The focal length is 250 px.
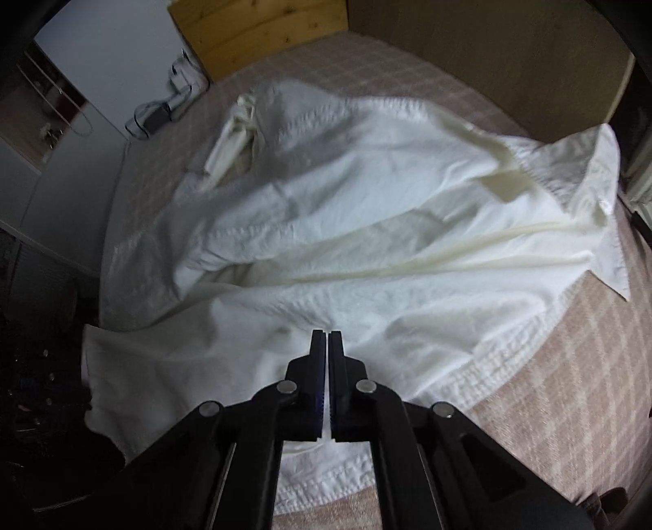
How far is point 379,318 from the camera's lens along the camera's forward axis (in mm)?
144

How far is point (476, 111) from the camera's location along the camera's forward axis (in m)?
0.188

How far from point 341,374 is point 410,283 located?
7.5 cm

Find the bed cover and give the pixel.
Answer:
(571, 367)

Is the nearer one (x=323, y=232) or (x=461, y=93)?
(x=323, y=232)

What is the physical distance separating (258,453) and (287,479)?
0.393ft

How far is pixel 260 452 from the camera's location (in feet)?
0.149

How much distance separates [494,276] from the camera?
129mm

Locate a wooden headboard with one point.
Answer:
(261, 29)

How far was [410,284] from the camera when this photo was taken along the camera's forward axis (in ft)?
0.449

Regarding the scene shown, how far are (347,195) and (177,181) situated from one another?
0.260 m

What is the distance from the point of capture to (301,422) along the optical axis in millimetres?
62

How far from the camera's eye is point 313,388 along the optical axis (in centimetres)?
7.4

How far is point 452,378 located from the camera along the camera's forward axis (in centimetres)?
12.4

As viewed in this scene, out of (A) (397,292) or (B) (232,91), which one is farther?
(B) (232,91)

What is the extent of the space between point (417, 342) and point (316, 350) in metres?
0.071

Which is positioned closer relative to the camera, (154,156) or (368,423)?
(368,423)

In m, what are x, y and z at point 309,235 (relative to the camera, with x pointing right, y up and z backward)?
(-0.010, 0.022, -0.140)

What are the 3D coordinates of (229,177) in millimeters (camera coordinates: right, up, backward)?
(-101, 100, -232)
